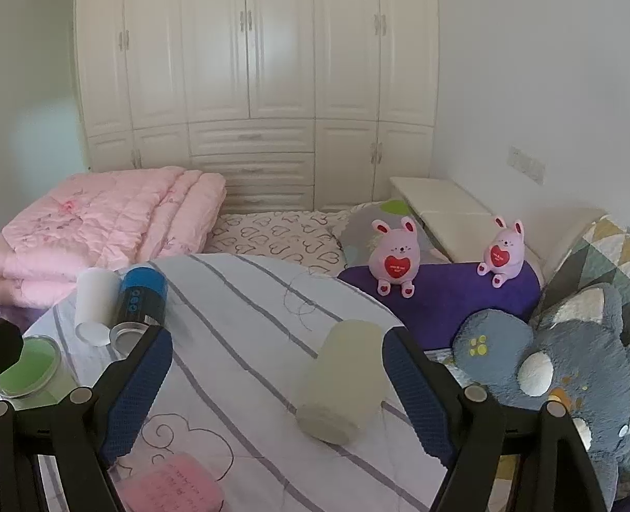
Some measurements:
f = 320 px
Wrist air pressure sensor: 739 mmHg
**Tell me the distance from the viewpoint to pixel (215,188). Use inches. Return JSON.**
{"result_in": 56.2}

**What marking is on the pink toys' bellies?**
A red heart with writing

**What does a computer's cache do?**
It keeps frequently used data close at hand so it can be accessed faster.

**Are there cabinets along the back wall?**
Yes, white ones

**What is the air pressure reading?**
739 mmHg

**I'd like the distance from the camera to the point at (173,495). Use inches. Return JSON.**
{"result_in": 6.2}

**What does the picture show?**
A gripper reaches over a striped cloth holding several cylindrical containers, in a bedroom with white cabinets, pink bedding and soft toys.

